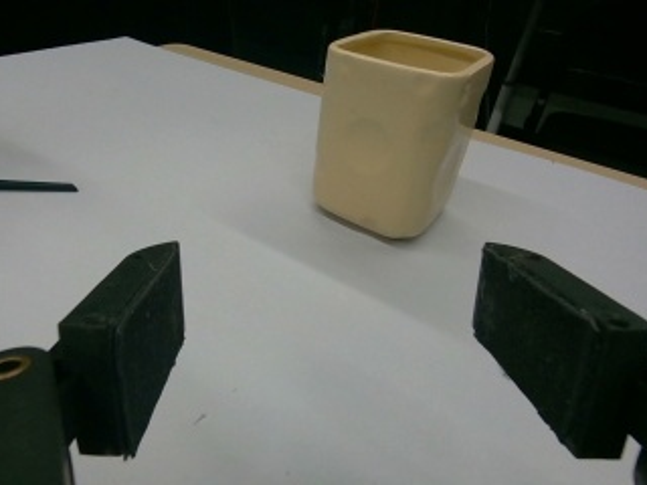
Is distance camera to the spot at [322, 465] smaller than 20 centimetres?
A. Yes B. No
A.
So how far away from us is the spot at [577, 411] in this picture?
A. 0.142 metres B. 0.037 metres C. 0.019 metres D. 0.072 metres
D.
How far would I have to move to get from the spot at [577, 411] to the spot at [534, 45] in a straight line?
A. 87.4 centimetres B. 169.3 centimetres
B.
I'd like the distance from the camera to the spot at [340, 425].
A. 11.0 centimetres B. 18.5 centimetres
B.
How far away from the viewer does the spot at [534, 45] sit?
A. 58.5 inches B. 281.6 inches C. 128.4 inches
A.
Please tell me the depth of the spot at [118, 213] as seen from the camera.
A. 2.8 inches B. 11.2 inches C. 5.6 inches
B.
